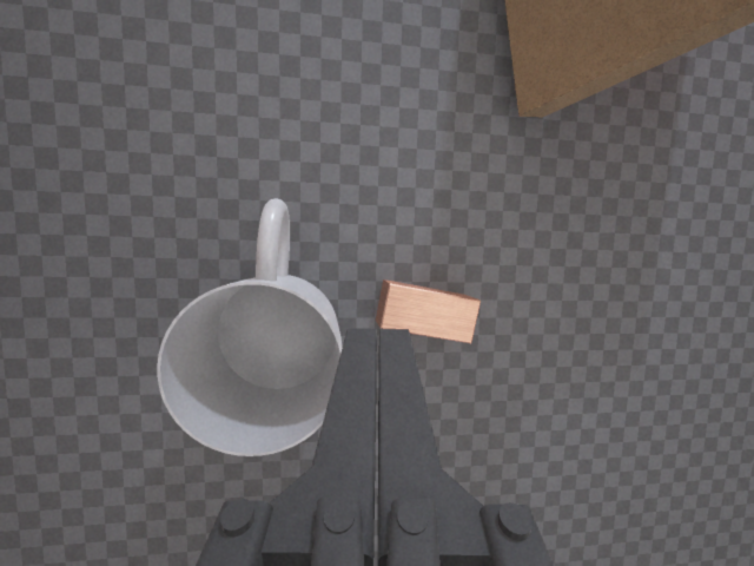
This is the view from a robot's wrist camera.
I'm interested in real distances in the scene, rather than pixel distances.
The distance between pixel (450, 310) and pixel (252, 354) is 13 centimeters.
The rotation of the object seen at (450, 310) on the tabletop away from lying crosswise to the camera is 11 deg.
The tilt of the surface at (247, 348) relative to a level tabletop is 0 deg.
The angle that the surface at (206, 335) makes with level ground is 88 deg.
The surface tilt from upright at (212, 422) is 1 deg.
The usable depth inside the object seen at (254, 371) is 7 centimeters.
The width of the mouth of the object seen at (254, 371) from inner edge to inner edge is 8 centimeters.
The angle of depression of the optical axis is 81 deg.
